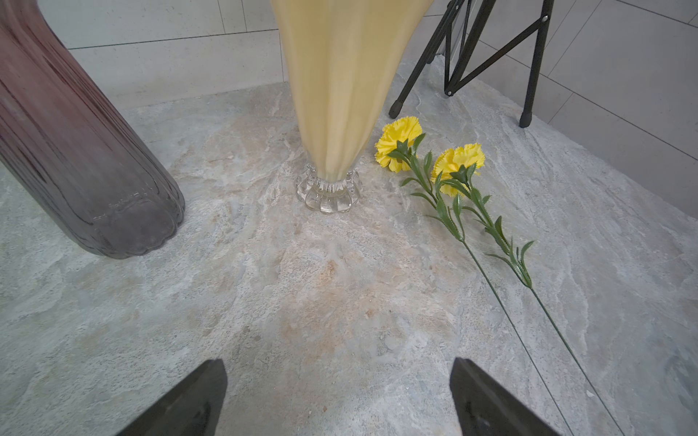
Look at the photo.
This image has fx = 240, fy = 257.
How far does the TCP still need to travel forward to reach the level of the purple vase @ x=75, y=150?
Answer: 11.2 cm.
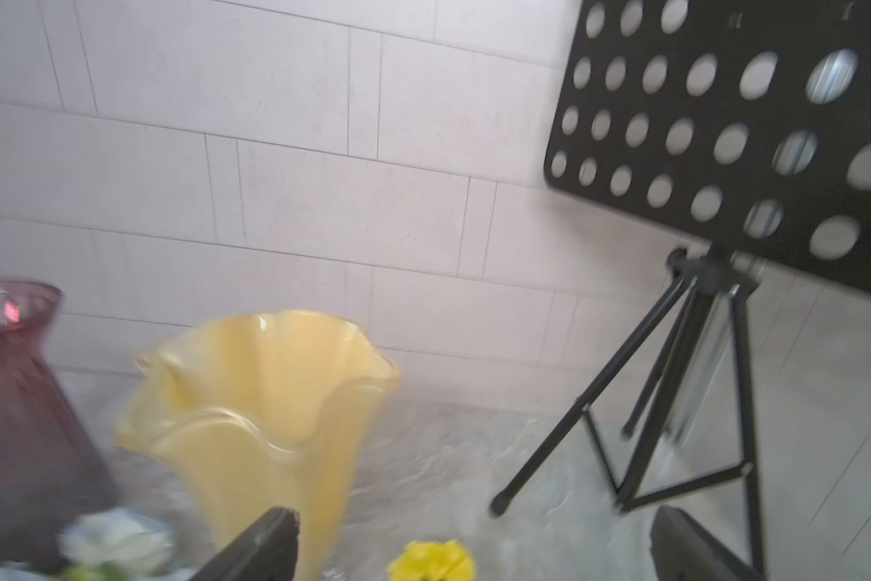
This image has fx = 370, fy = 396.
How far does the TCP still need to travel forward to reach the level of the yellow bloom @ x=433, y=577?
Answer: 13.1 cm.
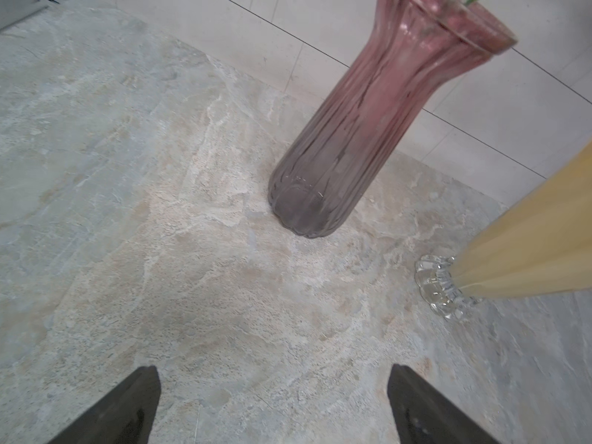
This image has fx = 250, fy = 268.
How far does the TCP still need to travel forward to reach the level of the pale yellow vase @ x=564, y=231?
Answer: 12.1 cm.
